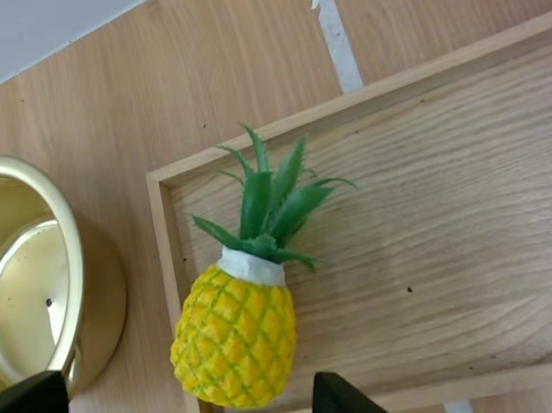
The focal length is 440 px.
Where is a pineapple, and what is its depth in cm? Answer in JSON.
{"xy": [232, 352], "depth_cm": 19.2}
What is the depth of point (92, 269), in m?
0.246
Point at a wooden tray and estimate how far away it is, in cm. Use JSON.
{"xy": [459, 289], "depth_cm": 21.2}
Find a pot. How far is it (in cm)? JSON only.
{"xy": [0, 287], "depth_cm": 32.8}
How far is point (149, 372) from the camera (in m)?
0.279
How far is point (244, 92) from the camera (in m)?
0.282
